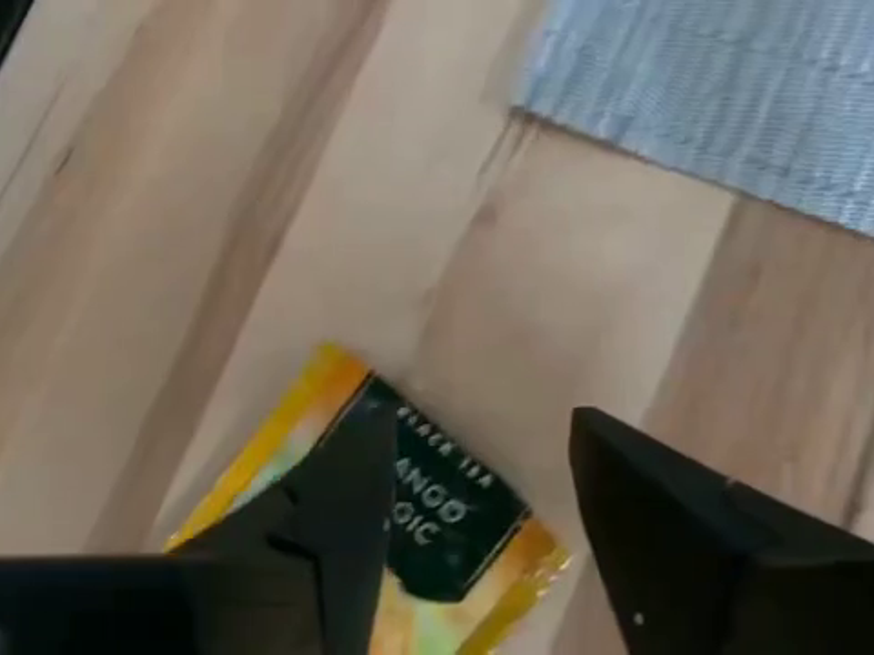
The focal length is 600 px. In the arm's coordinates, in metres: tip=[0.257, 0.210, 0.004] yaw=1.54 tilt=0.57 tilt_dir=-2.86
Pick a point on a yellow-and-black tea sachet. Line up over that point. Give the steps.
Yellow-and-black tea sachet: at (426, 528)
Going straight down, the gripper lands at: (502, 432)
Offset right in the image ≈ -0.014 m
Offset up in the image ≈ -0.019 m
Image right, in the arm's axes = (cos(yaw), sin(yaw)) = (cos(1.54), sin(1.54)) = (0.031, 1.000)
Image up, in the arm's axes = (-sin(yaw), cos(yaw)) = (-1.000, 0.031)
Move = offset right × image right + offset up × image up = -0.014 × (0.031, 1.000) + (-0.019) × (-1.000, 0.031) = (0.019, -0.015) m
Target = tip + move = (0.257, 0.210) + (0.019, -0.015) = (0.276, 0.195) m
Length of the move = √(0.019² + (-0.015)²) = 0.024 m
Lined up before moving (within 0.02 m)? 0.024 ≥ 0.02, so no
